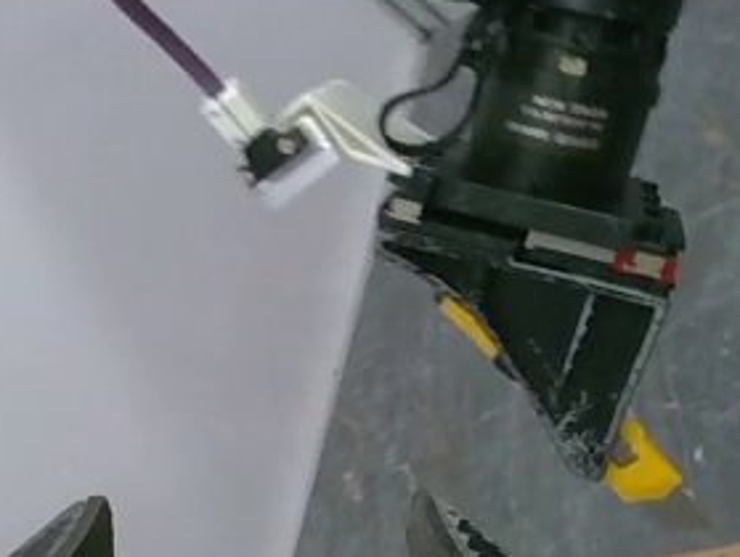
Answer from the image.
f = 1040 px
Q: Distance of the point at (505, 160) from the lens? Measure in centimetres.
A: 35.0 centimetres
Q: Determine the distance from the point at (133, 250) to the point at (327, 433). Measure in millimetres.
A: 222 millimetres
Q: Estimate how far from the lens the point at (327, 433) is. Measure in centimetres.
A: 87.7 centimetres
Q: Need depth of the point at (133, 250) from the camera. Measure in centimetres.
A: 83.2 centimetres
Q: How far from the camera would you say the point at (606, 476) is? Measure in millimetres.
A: 393 millimetres
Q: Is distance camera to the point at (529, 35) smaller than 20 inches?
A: yes
